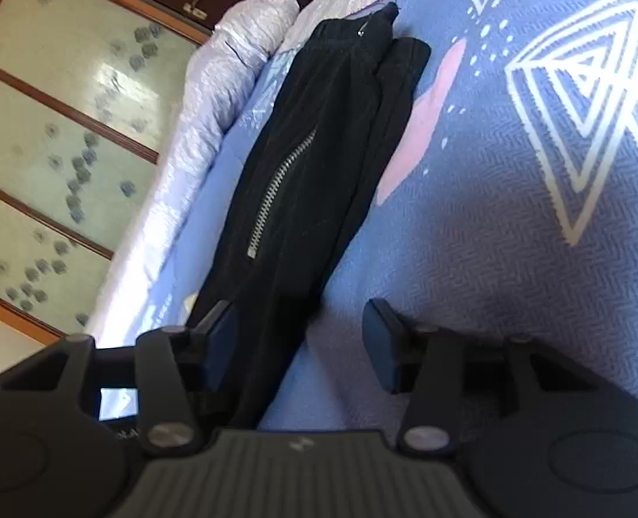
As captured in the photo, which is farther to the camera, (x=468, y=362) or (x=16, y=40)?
(x=16, y=40)

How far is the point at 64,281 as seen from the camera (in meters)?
2.320

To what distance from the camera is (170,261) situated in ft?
3.058

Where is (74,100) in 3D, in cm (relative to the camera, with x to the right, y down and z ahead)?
(-138.2, -86.4, 202.0)

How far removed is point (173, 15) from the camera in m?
2.048

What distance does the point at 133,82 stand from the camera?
2090 mm

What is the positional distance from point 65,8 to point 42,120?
0.672 meters

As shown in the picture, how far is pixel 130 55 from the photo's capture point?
203.4cm

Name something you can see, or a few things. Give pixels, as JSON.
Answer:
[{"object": "ribbed waistband", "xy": [342, 30]}, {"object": "blue bedspread", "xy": [510, 242]}]

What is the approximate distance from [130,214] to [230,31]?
1.712 meters

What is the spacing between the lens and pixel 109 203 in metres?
2.272

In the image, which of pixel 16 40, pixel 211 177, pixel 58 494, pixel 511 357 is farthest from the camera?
pixel 16 40

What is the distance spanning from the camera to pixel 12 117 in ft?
6.330

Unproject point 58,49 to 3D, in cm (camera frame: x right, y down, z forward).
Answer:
(-146.9, -114.9, 188.9)

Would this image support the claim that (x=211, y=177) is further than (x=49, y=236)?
No

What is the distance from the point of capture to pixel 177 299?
66.2cm

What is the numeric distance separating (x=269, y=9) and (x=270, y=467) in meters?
1.019
